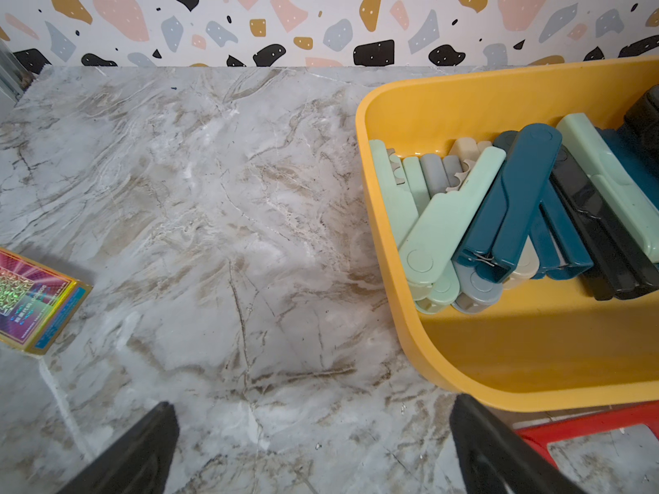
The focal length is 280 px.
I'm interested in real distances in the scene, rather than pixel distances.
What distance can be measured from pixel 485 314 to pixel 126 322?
0.961 feet

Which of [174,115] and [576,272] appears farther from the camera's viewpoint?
[174,115]

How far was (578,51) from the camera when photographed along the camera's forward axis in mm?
411

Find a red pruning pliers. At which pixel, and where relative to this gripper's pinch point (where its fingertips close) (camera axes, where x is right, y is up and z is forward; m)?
[623,423], offset (0.191, -0.050, 0.092)

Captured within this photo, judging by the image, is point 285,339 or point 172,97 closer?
point 285,339

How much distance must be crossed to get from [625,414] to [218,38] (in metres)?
0.532

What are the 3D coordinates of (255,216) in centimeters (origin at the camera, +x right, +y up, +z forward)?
(-7.4, 2.7, 27.0)

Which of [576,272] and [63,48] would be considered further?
[63,48]

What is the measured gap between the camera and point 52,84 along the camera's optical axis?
363 mm

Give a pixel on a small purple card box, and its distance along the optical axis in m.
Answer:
(18, 299), 0.203 m

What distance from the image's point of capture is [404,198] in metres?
0.221

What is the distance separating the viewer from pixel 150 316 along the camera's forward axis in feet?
0.720

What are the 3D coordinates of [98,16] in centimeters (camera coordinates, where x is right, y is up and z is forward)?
(-29.9, 27.9, 34.5)

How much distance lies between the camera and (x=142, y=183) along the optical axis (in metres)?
0.285

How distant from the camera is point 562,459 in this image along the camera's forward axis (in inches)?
7.40

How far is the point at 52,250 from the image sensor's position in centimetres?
24.4

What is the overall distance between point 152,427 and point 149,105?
1.289 feet

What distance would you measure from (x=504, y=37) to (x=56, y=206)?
1.877ft

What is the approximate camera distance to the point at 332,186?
291 millimetres
